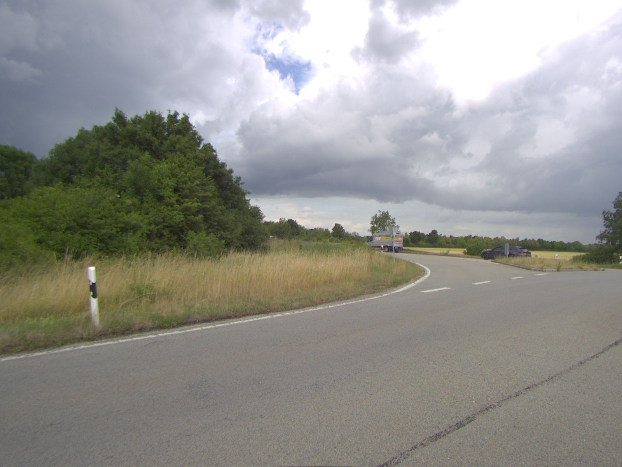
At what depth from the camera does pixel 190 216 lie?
2217 centimetres

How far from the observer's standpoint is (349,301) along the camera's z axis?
29.5ft

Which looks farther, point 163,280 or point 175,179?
point 175,179

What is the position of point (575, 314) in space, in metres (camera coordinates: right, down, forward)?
(5.32, 1.56, 7.51)

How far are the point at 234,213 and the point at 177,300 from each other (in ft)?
66.6

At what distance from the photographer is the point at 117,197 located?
20340 millimetres

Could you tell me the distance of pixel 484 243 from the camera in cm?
5023

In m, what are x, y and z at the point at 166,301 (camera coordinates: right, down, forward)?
(-3.31, 1.51, 8.91)

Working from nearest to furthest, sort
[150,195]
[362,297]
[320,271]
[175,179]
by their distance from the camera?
1. [362,297]
2. [320,271]
3. [150,195]
4. [175,179]

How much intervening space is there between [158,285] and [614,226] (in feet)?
139

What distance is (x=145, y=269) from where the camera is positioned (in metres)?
10.7

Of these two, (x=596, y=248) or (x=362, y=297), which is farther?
(x=596, y=248)

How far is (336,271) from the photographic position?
1486cm

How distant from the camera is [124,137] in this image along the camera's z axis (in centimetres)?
2583

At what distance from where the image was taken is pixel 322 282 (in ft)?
43.1

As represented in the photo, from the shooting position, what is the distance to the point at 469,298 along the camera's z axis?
31.2ft

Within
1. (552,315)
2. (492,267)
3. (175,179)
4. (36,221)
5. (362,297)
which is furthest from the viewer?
(175,179)

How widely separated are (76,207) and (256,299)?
12.6 m

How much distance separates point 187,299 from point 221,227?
700 inches

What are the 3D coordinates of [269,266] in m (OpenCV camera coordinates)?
(-1.47, 1.14, 13.79)

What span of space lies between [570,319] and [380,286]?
5.64m

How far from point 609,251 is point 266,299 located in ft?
142

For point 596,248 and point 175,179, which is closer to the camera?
point 175,179
